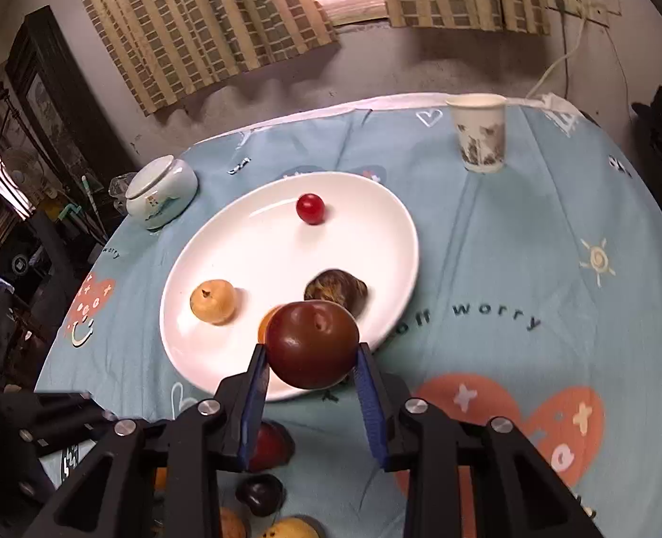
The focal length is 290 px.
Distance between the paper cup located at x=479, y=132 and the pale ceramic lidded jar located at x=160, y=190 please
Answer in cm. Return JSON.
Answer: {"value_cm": 44.5}
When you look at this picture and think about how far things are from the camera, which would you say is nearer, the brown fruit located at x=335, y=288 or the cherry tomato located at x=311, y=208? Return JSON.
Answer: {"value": "brown fruit"}
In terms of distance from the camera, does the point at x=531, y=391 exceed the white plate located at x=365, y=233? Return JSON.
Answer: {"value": false}
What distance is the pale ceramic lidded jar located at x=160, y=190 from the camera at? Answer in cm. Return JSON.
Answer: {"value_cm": 39.0}
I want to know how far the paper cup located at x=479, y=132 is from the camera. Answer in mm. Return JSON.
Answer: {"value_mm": 256}
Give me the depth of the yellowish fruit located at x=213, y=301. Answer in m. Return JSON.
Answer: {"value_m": 0.243}
